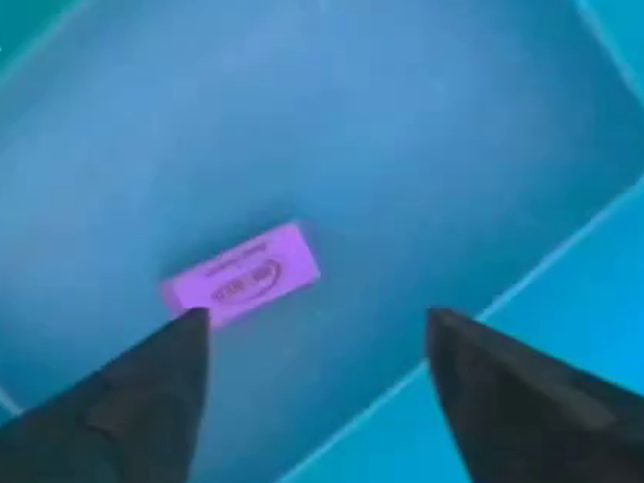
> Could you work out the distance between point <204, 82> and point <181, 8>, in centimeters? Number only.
2.3
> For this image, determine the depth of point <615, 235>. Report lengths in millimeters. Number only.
176
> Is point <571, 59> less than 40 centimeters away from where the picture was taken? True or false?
true
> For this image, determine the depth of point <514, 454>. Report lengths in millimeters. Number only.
77
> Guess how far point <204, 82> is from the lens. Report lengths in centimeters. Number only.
15.4
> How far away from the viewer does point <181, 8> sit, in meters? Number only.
0.149
